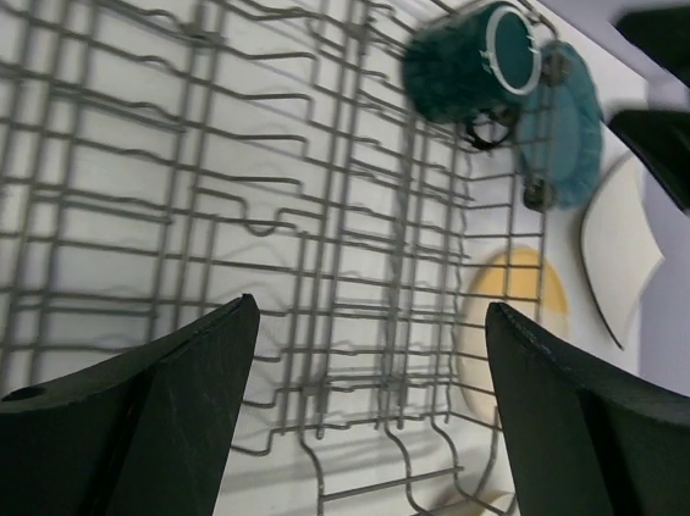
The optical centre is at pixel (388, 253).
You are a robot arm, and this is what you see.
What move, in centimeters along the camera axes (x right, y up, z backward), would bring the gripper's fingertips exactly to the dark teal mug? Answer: (7.0, 16.7, -22.7)
